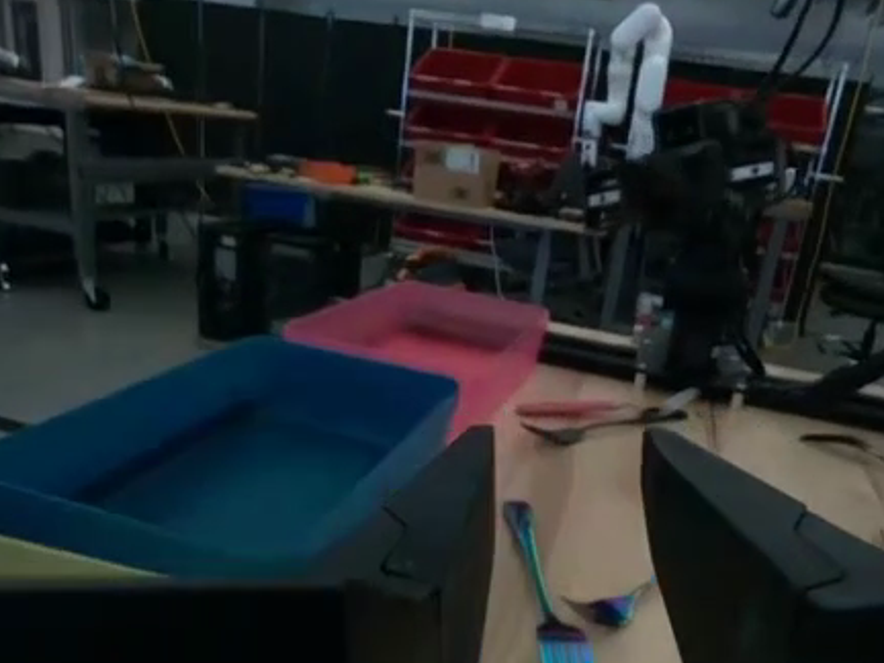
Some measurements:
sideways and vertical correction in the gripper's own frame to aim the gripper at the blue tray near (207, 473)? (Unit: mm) 226 millimetres to the left, 177 millimetres down
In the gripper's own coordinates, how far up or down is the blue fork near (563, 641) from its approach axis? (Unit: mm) 191 millimetres down
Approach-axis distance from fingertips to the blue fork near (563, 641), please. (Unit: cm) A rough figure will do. 16 centimetres
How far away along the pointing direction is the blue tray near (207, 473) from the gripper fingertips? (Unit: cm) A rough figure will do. 29 centimetres
